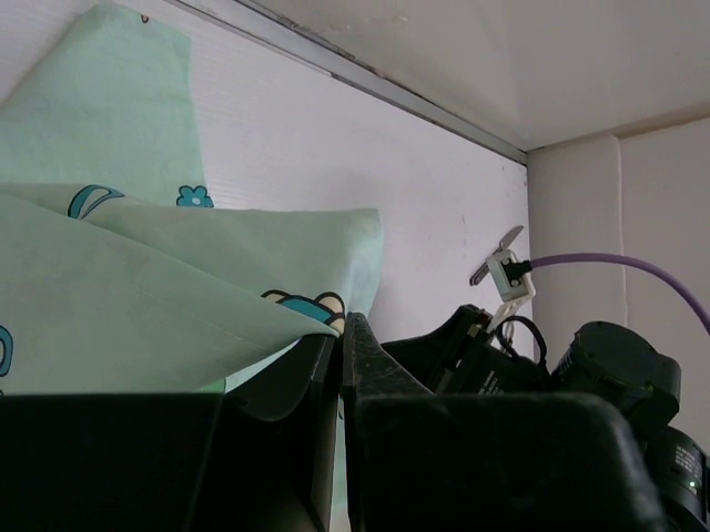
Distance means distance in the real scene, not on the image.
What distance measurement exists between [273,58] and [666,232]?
2.308 feet

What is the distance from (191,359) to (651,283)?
0.830 metres

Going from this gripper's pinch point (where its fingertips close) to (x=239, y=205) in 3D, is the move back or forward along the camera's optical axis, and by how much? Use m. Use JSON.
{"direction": "forward", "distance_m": 0.177}

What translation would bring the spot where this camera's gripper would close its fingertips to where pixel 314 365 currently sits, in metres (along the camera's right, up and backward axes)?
(-0.004, -0.004, 0.054)

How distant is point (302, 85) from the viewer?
0.382 meters

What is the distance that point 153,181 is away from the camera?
10.94 inches

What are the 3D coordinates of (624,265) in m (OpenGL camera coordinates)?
(0.473, 0.012, -0.766)

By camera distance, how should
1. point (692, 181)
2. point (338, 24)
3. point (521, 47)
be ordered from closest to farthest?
point (338, 24) → point (521, 47) → point (692, 181)

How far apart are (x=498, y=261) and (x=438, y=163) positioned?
0.775 feet

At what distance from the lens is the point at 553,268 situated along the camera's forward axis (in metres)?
0.841

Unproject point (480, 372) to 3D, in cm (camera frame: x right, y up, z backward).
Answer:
(9.9, -8.1, -34.8)

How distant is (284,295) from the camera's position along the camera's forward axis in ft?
0.445

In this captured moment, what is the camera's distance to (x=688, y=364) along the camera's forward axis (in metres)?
0.711

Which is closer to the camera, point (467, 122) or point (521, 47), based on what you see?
point (521, 47)

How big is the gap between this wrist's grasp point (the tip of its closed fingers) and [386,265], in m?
0.316

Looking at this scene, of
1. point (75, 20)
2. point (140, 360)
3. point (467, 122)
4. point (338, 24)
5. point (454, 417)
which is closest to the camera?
point (454, 417)

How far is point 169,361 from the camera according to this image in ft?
0.413

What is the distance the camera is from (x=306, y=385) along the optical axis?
83 millimetres

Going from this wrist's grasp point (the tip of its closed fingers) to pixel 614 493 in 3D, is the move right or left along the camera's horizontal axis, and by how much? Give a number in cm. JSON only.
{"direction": "right", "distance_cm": 2.3}

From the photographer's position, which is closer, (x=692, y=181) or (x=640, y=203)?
(x=692, y=181)

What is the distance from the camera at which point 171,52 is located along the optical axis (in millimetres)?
291

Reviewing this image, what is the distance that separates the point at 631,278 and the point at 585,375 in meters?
0.579

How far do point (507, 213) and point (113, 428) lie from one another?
0.754m

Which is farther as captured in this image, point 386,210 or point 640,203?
point 640,203

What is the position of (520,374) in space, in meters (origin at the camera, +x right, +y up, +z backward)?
(0.129, -0.081, -0.343)

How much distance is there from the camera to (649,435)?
0.930 ft

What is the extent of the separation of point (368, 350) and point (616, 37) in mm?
507
